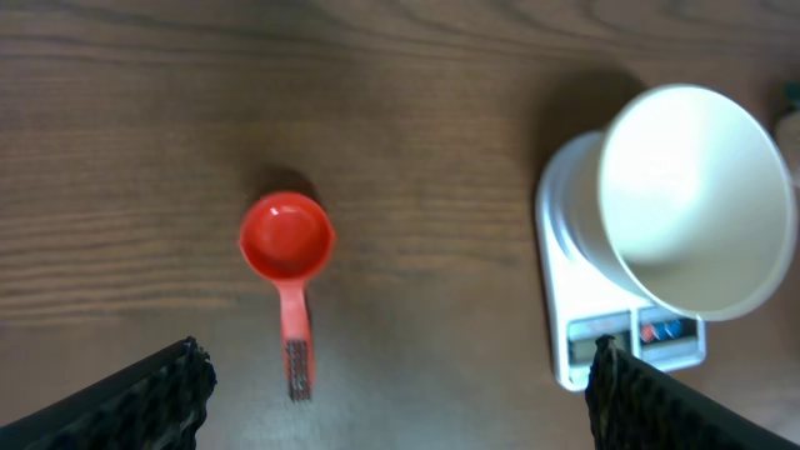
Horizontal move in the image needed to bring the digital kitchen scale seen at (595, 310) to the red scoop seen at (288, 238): left.
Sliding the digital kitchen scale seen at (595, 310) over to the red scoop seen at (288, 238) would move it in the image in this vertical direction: up.
